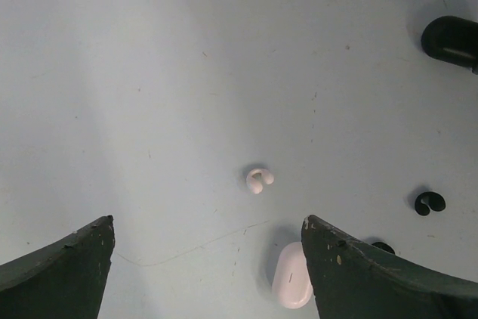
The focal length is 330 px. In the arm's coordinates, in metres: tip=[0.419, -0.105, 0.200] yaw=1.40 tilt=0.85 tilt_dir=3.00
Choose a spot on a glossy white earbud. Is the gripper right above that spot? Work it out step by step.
Glossy white earbud: pixel (253, 181)
Going straight down, the gripper lands at: (214, 196)
Gap right in the picture ≈ 0.040 m
Gap up in the picture ≈ 0.015 m
Picture right, in the arm's axes = (cos(yaw), sin(yaw)) = (cos(1.40), sin(1.40)) = (0.170, 0.985)
Picture up, in the arm's axes = (-sin(yaw), cos(yaw)) = (-0.985, 0.170)
Move = gap right × picture right + gap up × picture up = 0.040 × (0.170, 0.985) + 0.015 × (-0.985, 0.170) = (-0.008, 0.042) m
New position = tip + move = (0.419, -0.105) + (-0.008, 0.042) = (0.411, -0.063) m
Length of the move = √((-0.008)² + 0.042²) = 0.043 m
Lined up (within 0.02 m)? 0.043 ≥ 0.02, so no
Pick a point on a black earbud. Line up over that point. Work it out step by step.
Black earbud: pixel (430, 200)
Going straight down, the gripper lands at: (214, 196)
Gap right in the picture ≈ 0.221 m
Gap up in the picture ≈ -0.005 m
Picture right, in the arm's axes = (cos(yaw), sin(yaw)) = (cos(1.40), sin(1.40)) = (0.170, 0.985)
Picture up, in the arm's axes = (-sin(yaw), cos(yaw)) = (-0.985, 0.170)
Move = gap right × picture right + gap up × picture up = 0.221 × (0.170, 0.985) + (-0.005) × (-0.985, 0.170) = (0.042, 0.217) m
New position = tip + move = (0.419, -0.105) + (0.042, 0.217) = (0.461, 0.112) m
Length of the move = √(0.042² + 0.217²) = 0.221 m
Lined up before the move (within 0.02 m)? 0.221 ≥ 0.02, so no
